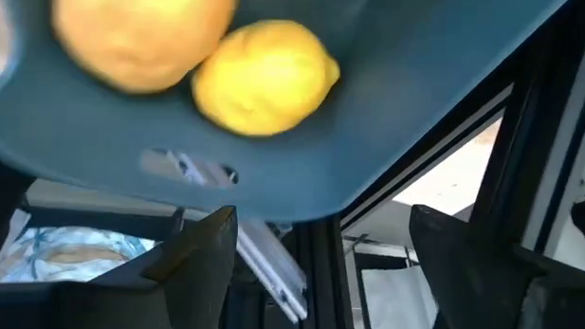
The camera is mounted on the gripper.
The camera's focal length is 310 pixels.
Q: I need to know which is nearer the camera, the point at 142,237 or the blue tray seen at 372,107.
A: the blue tray seen at 372,107
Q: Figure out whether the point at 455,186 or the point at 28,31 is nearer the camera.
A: the point at 28,31
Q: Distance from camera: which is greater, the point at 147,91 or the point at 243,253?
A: the point at 243,253
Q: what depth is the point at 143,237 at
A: 174.6 centimeters
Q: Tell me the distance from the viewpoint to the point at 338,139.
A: 16.7 centimeters
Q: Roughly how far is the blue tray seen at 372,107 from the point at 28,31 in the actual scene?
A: 13.7 centimeters
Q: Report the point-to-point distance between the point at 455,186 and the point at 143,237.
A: 181.3 centimeters
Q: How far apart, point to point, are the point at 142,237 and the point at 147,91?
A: 184.0 centimeters
